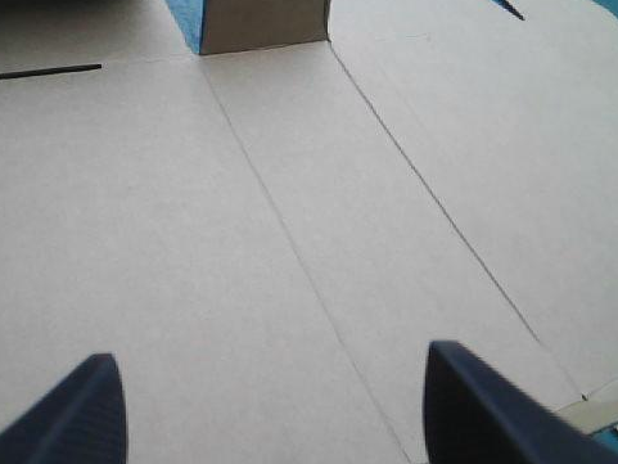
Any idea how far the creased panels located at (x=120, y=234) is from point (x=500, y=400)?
250 millimeters
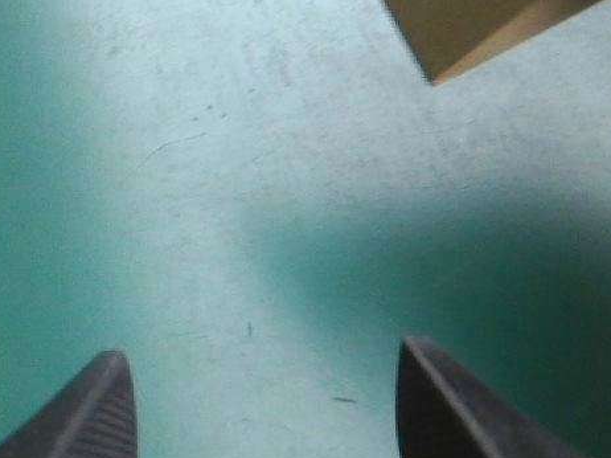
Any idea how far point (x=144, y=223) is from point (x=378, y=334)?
128 millimeters
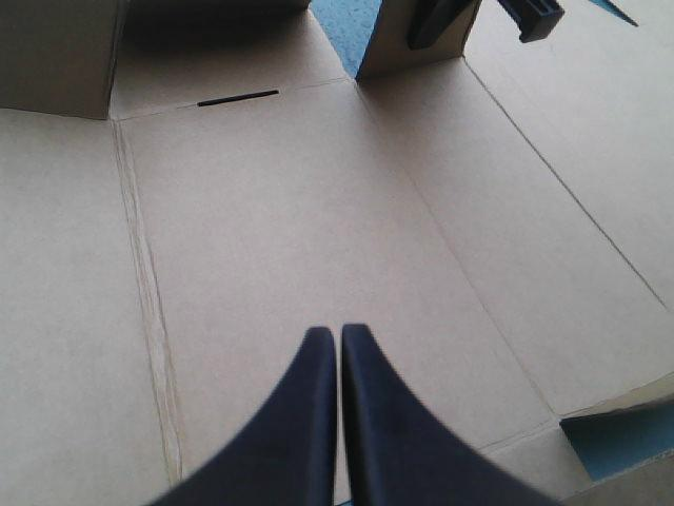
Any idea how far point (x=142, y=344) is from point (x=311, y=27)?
310 millimeters
